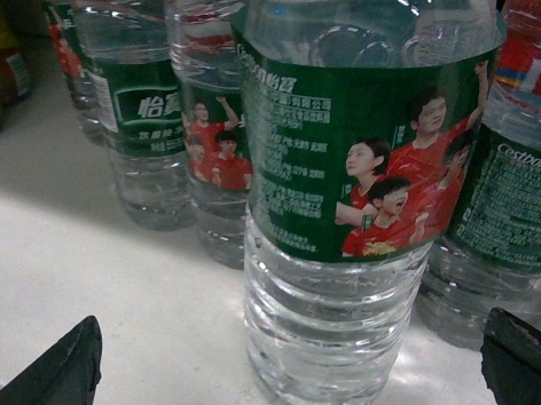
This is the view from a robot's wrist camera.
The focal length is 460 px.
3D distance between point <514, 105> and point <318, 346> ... 10.4 cm
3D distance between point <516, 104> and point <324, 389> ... 12.2 cm
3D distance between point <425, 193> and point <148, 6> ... 15.6 cm
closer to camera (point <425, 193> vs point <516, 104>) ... point <425, 193>
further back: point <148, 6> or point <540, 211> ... point <148, 6>
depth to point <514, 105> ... 15.9 cm
